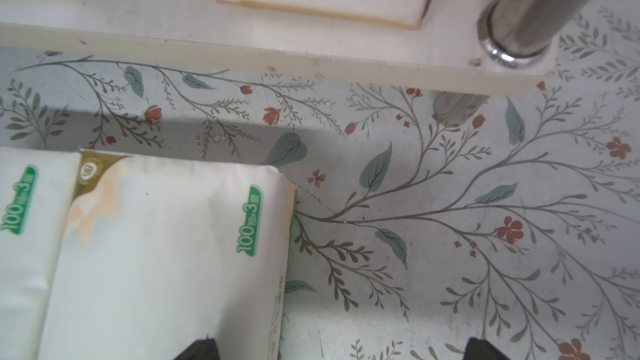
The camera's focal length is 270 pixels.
**Does the robot need to move its hand up or down, as its camera sees things, to point at the outer white pack at <24, 170>? Tell me briefly.**
Up, in the image.

**For alignment with the outer white pack at <24, 170>, would you move the gripper left or right? Tell me briefly.**
Left for the outer white pack at <24, 170>.

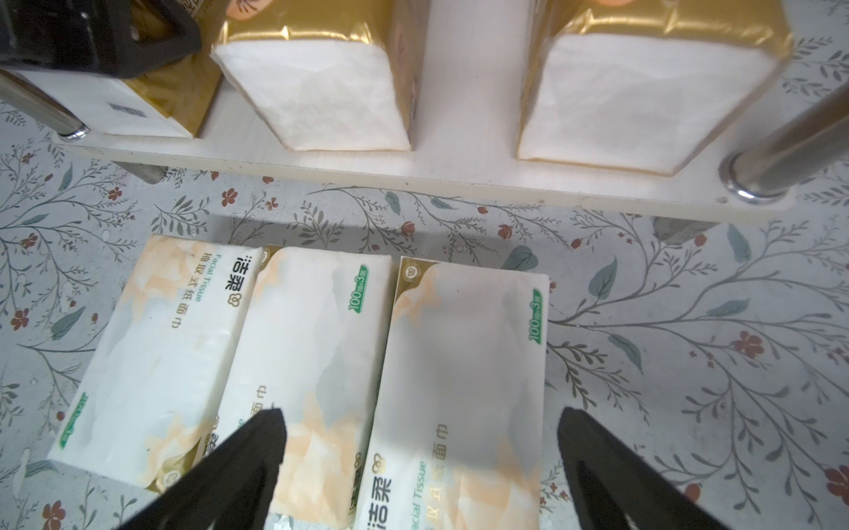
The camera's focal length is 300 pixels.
**For alignment with the white tissue pack at <137, 425>, would you move the gripper left or right? Tell me briefly.**
Left for the white tissue pack at <137, 425>.

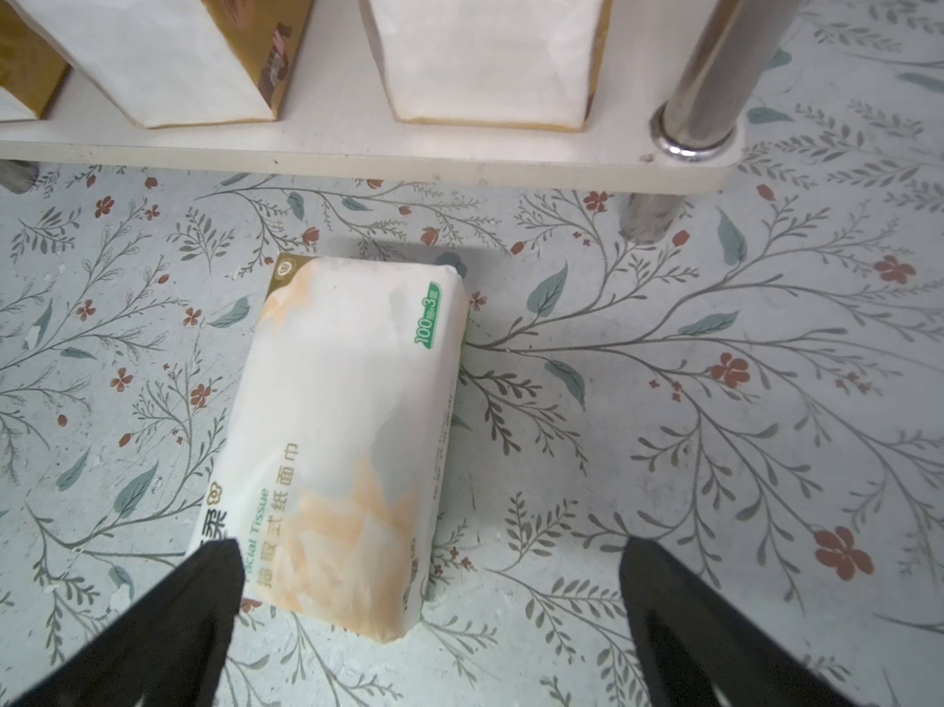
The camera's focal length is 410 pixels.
**For alignment with the inner white pack at <327, 476>, would you move the gripper left or right? Tell me briefly.**
Left for the inner white pack at <327, 476>.

